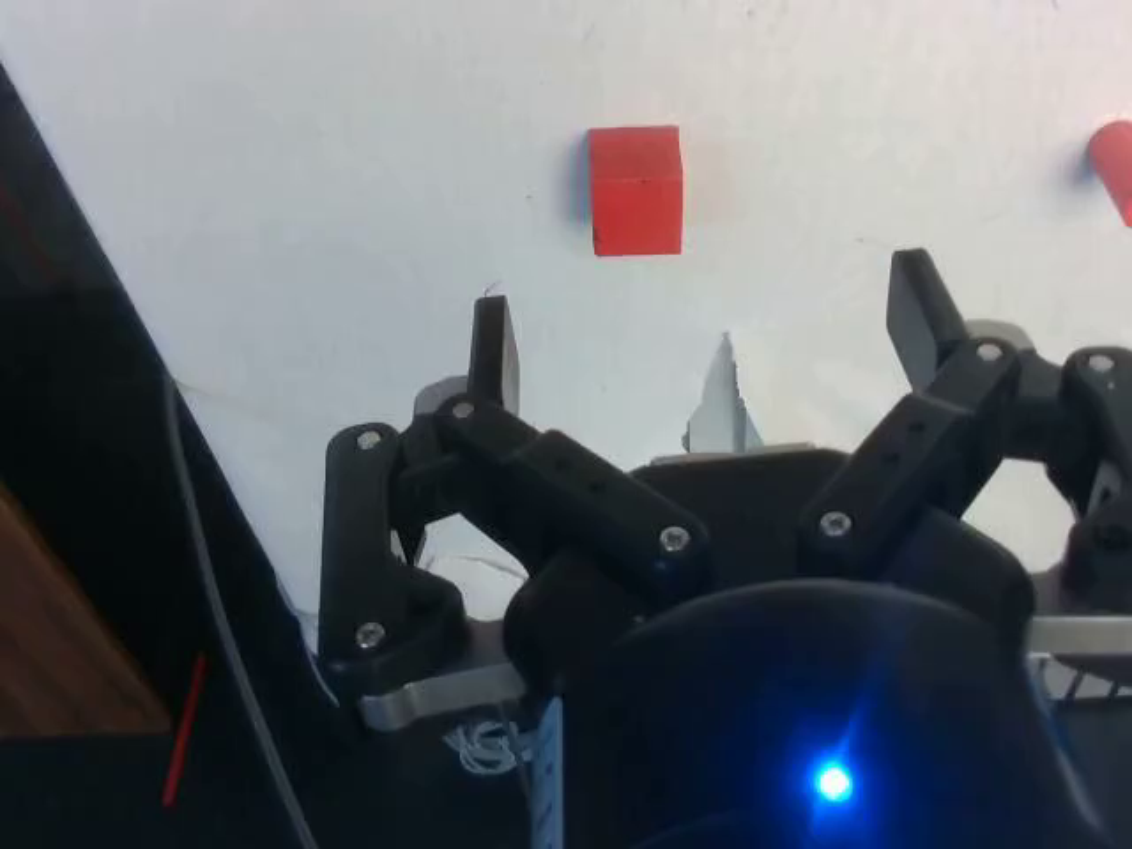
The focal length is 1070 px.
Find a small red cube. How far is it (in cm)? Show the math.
Position in the image: (634, 160)
Endpoints: (634, 129), (638, 254)
Span in the image = √((638 − 634)² + (254 − 129)²) = 125 px
Physical span ≈ 6.6 cm
Distance from the camera = focal length × physical span / span in the image = 1070 × 6.6 / 125 = 56.5 cm
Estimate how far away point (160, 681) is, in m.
1.91
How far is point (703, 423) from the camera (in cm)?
75.7
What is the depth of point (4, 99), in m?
1.33
